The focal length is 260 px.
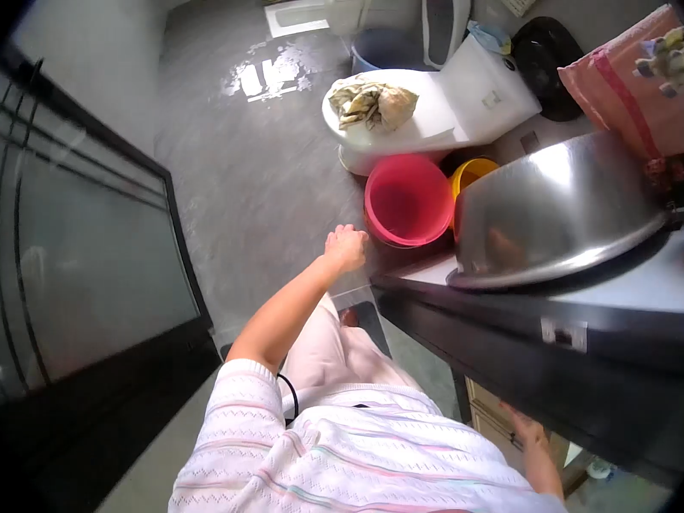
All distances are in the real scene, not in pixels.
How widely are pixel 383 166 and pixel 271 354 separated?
763mm

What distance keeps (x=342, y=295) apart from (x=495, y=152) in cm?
93.3

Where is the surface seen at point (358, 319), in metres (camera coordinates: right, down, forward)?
(0.073, 0.279, 1.148)

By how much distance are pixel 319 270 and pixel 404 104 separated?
22.74 inches

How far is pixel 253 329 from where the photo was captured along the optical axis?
314mm

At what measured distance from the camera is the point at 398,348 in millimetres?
1265

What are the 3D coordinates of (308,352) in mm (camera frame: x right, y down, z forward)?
(-76, 211, 551)

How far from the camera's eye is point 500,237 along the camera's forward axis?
450mm

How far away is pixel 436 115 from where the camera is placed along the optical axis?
78.8 cm

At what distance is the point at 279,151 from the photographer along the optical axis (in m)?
1.15

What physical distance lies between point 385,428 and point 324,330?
0.41 metres

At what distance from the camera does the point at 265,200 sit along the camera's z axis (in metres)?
1.15

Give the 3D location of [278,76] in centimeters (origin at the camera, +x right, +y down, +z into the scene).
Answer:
(-62.4, -169.0, 202.0)

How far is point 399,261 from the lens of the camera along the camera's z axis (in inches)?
51.96

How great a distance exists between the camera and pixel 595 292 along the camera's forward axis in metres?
0.23

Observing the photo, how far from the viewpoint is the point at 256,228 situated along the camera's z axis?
1.15 m
